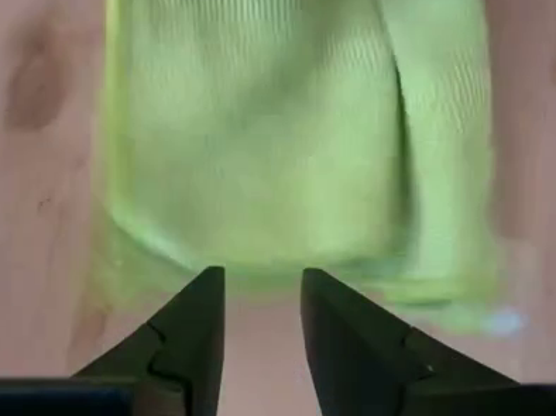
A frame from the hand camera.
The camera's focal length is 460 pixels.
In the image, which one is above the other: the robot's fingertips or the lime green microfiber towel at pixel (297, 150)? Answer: the lime green microfiber towel at pixel (297, 150)
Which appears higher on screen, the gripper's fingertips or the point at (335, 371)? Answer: the gripper's fingertips
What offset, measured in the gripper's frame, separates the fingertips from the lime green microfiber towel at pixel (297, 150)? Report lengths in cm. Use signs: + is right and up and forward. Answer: (+1.2, +2.2, +5.6)
